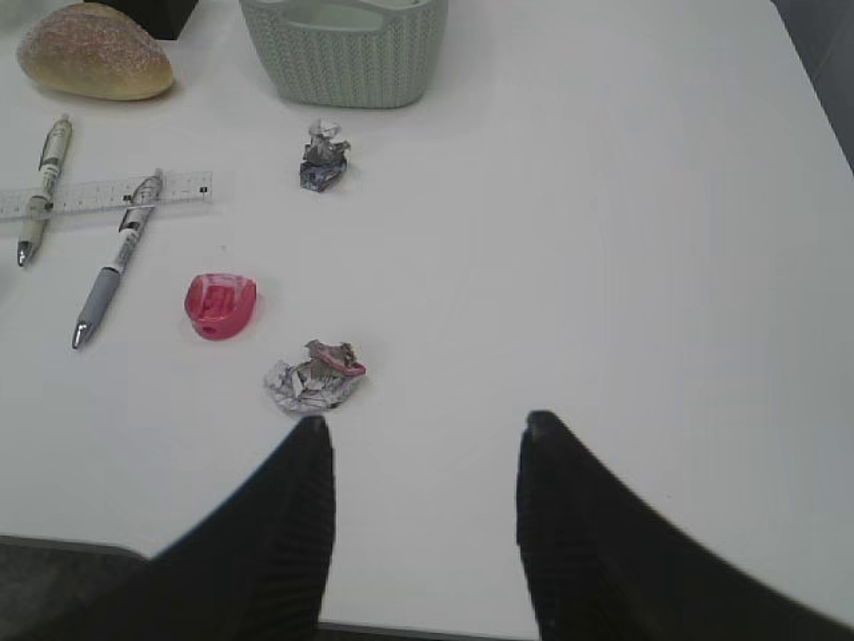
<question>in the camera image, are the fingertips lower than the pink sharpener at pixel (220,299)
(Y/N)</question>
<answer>Y.</answer>
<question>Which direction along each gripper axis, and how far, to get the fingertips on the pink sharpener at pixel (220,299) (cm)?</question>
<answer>The gripper should go 12 centimeters to the left, 9 centimeters down and 26 centimeters forward.</answer>
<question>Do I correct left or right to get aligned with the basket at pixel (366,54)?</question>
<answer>Left, I think.</answer>
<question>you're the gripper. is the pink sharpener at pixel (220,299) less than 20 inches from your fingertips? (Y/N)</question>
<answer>Y</answer>
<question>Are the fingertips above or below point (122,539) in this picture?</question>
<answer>The fingertips appear above point (122,539) in the picture.</answer>
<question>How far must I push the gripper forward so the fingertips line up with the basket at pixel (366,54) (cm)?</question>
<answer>40 centimeters in the pointing direction.</answer>
